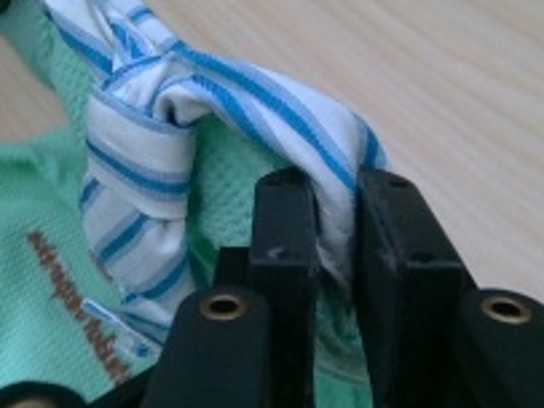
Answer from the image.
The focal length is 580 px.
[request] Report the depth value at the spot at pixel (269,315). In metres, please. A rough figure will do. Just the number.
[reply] 0.07
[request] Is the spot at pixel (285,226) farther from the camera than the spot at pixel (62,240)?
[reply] nope
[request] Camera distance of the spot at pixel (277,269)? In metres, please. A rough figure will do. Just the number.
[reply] 0.07
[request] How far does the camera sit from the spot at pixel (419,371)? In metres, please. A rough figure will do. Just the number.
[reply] 0.08
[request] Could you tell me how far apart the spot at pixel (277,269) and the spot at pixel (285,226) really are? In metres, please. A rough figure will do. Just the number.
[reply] 0.01
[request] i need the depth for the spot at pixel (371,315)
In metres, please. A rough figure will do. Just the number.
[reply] 0.08
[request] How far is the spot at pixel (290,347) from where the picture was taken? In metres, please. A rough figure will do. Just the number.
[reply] 0.07
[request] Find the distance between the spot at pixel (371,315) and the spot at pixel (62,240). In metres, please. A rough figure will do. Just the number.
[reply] 0.15
